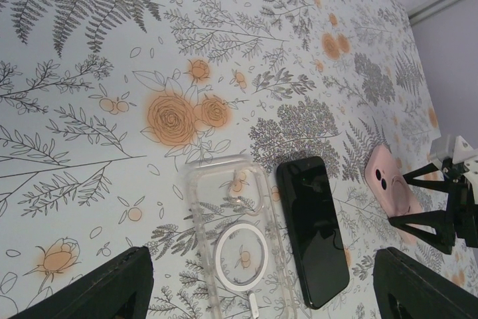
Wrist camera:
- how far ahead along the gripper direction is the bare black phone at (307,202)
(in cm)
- approx. 17.7 centimetres
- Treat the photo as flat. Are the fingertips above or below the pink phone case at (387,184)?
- below
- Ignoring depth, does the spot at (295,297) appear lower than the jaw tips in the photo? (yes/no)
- yes
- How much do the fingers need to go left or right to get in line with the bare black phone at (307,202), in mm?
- 46 millimetres to the right
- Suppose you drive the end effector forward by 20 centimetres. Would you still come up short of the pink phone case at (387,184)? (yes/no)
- yes
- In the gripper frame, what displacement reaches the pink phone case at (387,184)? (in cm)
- 18.5 centimetres to the right; 14.2 centimetres down; 30.0 centimetres forward
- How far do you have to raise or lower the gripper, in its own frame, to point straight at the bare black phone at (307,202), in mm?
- 93 millimetres down
